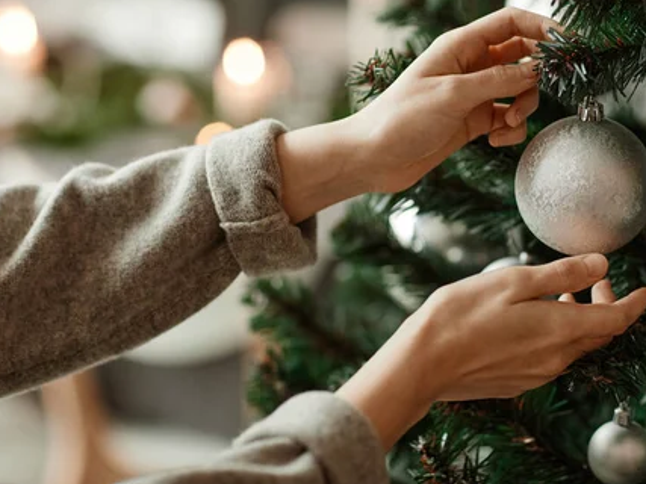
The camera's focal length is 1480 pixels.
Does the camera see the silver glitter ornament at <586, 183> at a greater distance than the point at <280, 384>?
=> No.
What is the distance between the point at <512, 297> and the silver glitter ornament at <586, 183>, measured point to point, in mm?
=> 80 mm.
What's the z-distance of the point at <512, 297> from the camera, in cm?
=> 85.7 cm.
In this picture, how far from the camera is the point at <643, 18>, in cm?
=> 84.1 cm.
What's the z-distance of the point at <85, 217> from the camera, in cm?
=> 98.1 cm.
